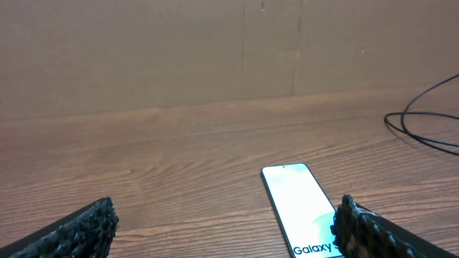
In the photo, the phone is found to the right of the gripper.
